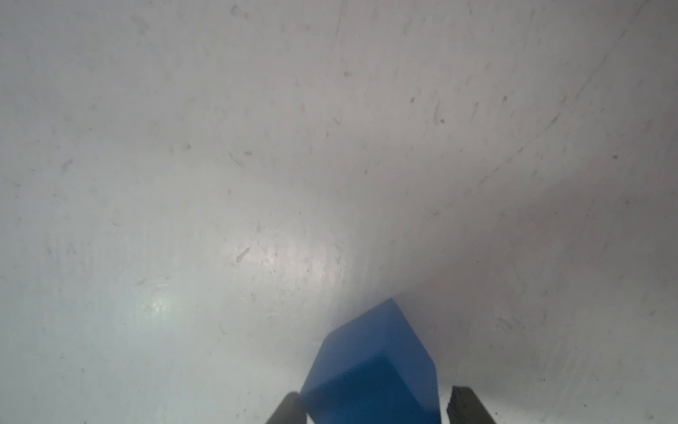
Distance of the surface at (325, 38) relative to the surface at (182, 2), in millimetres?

44 mm

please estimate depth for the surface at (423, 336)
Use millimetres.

108 mm

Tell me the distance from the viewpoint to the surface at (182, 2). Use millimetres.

93 mm

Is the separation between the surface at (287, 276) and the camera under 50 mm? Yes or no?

no

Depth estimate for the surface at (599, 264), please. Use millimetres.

96 mm

